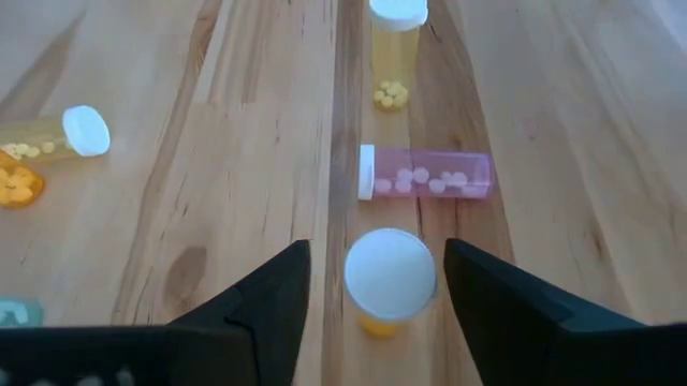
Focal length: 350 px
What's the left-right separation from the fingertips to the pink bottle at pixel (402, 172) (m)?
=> right: 0.016 meters
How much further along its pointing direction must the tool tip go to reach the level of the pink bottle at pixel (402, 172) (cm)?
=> 7.5 centimeters
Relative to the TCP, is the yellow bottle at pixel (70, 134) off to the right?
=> no
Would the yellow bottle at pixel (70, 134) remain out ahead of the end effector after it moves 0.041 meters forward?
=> yes
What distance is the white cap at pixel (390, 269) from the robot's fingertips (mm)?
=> 14 millimeters
